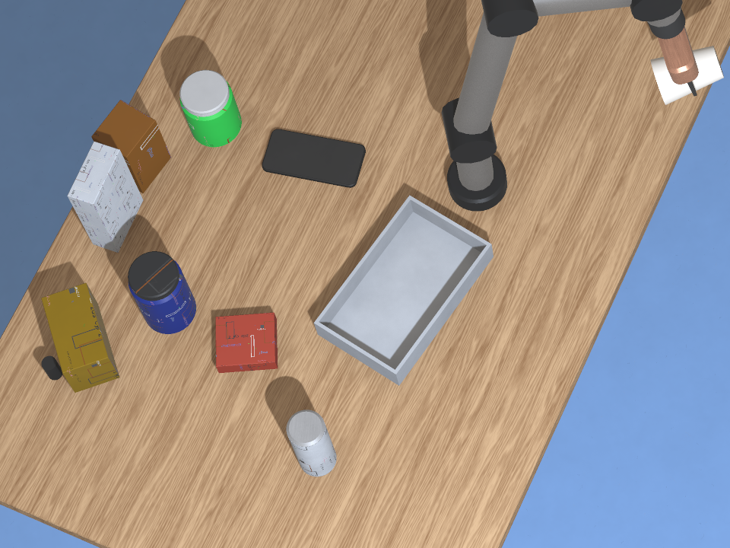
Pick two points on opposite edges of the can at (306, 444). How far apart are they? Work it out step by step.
Physical size: about 5.3 cm
Endpoints: (293, 450), (329, 436)
Apparent size = sqrt((329 - 293)^2 + (450 - 436)^2) = 39 px
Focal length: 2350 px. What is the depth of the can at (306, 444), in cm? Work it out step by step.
Depth = focal length * physical size / apparent size = 2350 * 5.3 / 39 = 319.4 cm
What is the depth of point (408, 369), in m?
3.321
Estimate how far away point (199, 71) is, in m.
3.436
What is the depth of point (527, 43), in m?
3.519
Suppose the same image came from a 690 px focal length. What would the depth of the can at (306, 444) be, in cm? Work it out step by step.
Depth = focal length * physical size / apparent size = 690 * 5.3 / 39 = 93.8 cm
